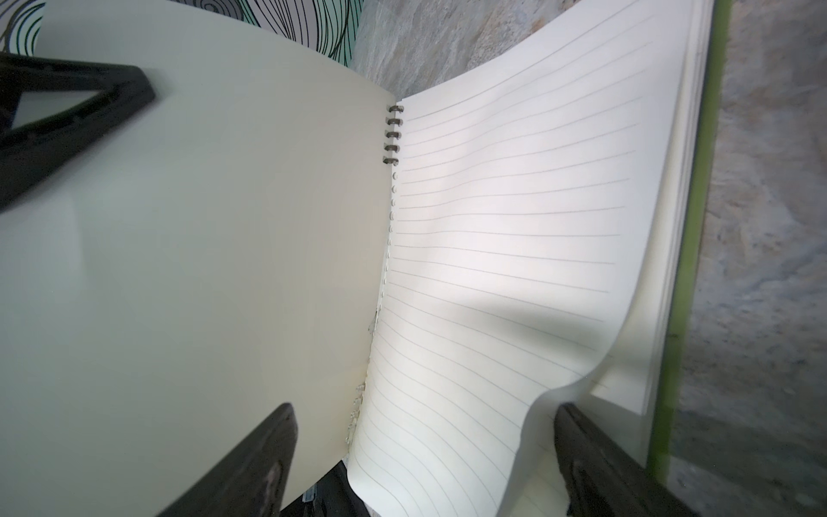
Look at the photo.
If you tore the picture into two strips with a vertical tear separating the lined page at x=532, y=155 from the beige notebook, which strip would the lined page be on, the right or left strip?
Right

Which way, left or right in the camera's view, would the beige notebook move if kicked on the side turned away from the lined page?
Right

